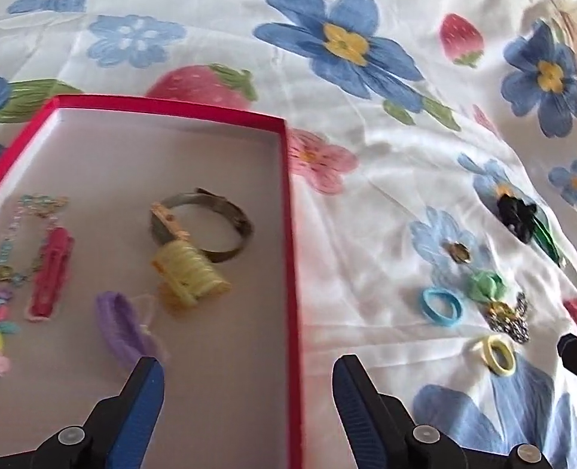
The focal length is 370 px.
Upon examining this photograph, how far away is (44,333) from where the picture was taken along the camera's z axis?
0.163 m

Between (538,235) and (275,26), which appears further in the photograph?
(275,26)

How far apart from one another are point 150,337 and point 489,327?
269 mm

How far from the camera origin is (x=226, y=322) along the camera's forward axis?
0.201 meters

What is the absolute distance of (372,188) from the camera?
1.095ft

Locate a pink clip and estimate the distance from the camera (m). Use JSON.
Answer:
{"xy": [49, 274], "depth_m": 0.179}

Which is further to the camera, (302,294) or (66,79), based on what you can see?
(66,79)

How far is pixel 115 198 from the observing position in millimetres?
239

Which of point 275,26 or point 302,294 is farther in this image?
point 275,26

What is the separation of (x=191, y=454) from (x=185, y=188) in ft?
0.598

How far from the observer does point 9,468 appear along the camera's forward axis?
0.170 ft

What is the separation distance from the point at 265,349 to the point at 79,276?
4.66 inches

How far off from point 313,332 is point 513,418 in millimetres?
172

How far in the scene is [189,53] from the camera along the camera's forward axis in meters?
0.381

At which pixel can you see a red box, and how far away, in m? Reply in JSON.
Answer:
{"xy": [293, 242], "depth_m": 0.216}

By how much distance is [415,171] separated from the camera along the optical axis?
1.225 feet

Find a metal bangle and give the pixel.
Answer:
(207, 219)

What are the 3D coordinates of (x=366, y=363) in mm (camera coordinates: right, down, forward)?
(48, 76, 209)

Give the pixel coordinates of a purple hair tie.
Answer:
(120,333)

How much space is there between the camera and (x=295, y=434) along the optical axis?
0.488ft

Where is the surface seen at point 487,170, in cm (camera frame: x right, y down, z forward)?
(29.5, -9.9, 48.4)
